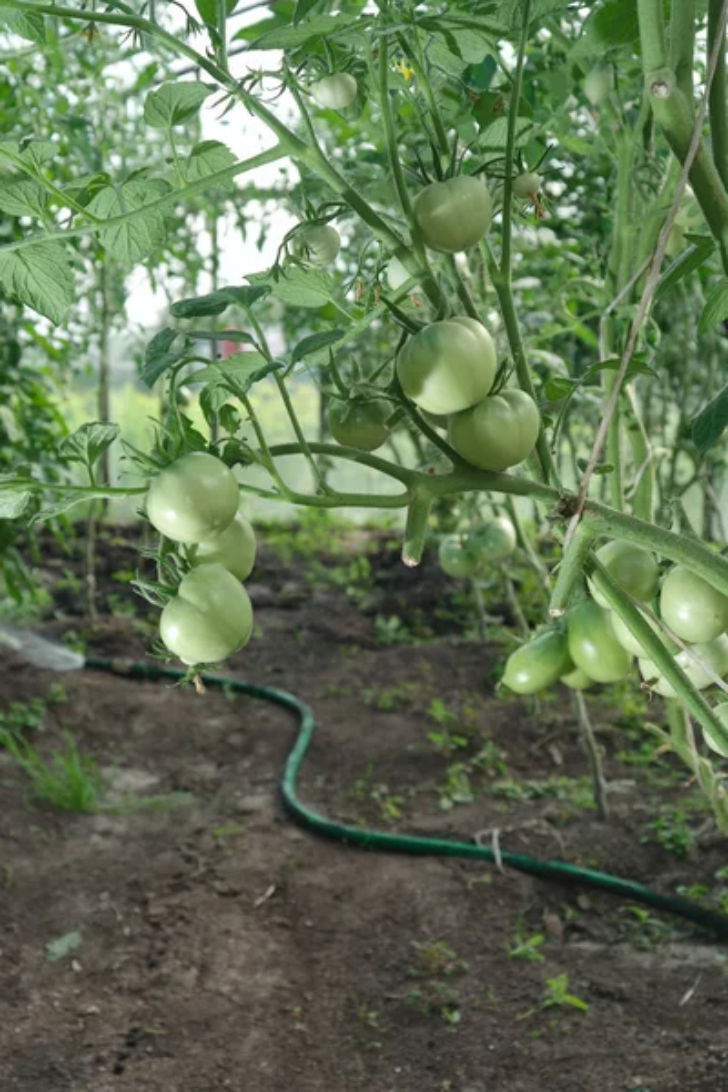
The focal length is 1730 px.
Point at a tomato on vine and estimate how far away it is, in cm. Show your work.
Pixel: (208, 616)
Endpoints: (184, 663), (228, 572)
Size in the image = sqrt((228 - 184)**2 + (663 - 572)**2) = 101 px
True size ~ 5.8 cm
Distance from the camera = focal length * true size / size in the image = 1730 * 5.8 / 101 = 99.3 cm
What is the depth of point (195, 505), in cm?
94.9
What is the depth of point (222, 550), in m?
1.03
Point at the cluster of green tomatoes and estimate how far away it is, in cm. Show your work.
Pixel: (204, 557)
Endpoints: (193, 452), (213, 663)
Size in the image = sqrt((213 - 193)**2 + (663 - 452)**2) = 212 px
True size ~ 12.2 cm
Distance from the camera = focal length * true size / size in the image = 1730 * 12.2 / 212 = 99.6 cm
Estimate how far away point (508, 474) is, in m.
1.03
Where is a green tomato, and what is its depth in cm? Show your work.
Pixel: (448, 364)
Endpoints: (406, 394), (490, 337)
Size in the image = sqrt((490 - 406)**2 + (394 - 337)**2) = 102 px
True size ~ 5.8 cm
Distance from the camera = focal length * true size / size in the image = 1730 * 5.8 / 102 = 98.4 cm
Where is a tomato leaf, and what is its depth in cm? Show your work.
Pixel: (175, 104)
Endpoints: (144, 119), (213, 88)
Size in the image = sqrt((213 - 144)**2 + (119 - 88)**2) = 76 px
True size ~ 4.5 cm
Distance from the camera = focal length * true size / size in the image = 1730 * 4.5 / 76 = 102.4 cm
